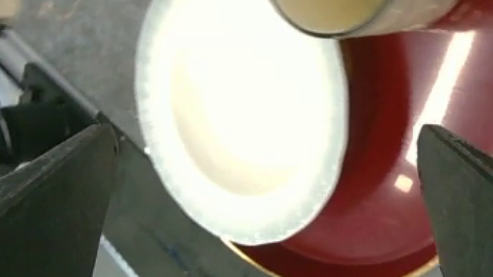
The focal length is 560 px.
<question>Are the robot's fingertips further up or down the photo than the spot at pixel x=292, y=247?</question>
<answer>up</answer>
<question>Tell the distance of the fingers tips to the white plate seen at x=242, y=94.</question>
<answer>26.9 cm</answer>
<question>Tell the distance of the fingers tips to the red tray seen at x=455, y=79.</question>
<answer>20.5 cm</answer>
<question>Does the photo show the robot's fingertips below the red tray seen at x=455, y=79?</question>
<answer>yes</answer>
